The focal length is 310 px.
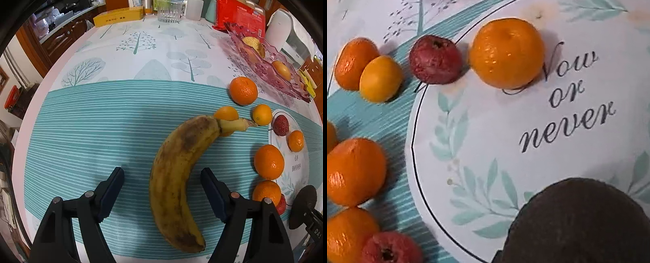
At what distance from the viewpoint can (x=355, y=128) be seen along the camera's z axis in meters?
0.24

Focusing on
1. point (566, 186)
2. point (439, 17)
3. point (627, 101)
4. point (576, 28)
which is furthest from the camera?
point (439, 17)

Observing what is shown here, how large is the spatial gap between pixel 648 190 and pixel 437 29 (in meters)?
0.20

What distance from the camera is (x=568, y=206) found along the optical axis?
0.272 feet

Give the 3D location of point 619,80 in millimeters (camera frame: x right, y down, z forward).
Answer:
(68, -29, 149)

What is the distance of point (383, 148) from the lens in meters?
0.21

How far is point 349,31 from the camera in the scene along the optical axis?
0.34 metres

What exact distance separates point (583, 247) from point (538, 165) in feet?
0.25

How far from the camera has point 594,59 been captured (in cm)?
16.2

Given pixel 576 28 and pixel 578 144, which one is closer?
pixel 578 144

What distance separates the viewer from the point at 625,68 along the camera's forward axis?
0.15m

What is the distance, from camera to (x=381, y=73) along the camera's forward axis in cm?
20.7

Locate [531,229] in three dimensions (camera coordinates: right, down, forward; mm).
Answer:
(12, 29, 85)

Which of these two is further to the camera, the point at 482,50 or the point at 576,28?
the point at 576,28

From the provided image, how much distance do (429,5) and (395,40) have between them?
0.143 ft

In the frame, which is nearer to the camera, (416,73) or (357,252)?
(357,252)

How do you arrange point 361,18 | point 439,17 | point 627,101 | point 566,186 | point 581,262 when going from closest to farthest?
1. point 581,262
2. point 566,186
3. point 627,101
4. point 439,17
5. point 361,18

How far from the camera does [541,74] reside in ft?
0.56

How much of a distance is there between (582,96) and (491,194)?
69 millimetres

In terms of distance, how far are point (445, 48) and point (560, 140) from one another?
9.5cm

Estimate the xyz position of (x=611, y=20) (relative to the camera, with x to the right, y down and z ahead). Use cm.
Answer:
(7.2, -7.2, 16.9)

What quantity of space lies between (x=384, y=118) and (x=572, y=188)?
173mm

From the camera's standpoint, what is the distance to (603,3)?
17.9 centimetres
